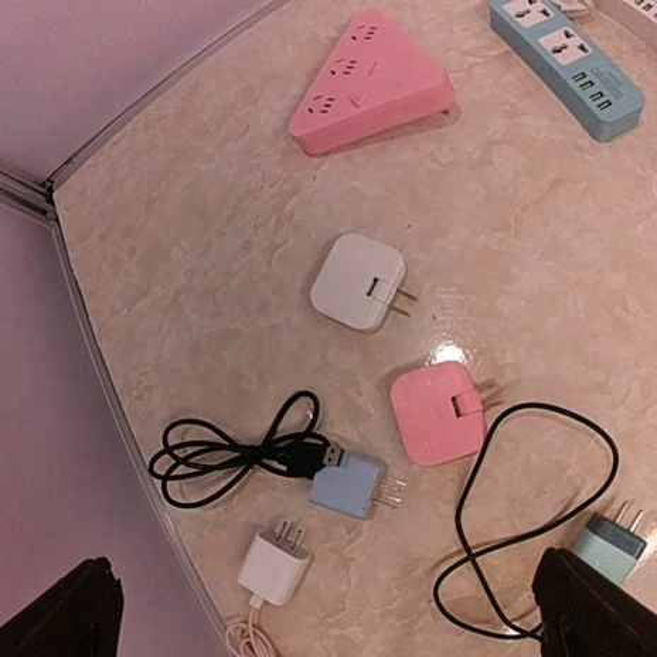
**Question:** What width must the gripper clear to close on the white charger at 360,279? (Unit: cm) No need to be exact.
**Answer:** 6 centimetres

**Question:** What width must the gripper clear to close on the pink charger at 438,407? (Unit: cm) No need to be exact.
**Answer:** 6 centimetres

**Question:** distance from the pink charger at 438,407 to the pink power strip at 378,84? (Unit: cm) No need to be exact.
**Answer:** About 25 centimetres, straight-line.

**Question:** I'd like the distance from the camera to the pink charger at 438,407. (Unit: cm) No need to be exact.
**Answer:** The camera is 33 centimetres from the pink charger at 438,407.

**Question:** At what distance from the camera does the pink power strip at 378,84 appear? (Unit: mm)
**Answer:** Its depth is about 353 millimetres.

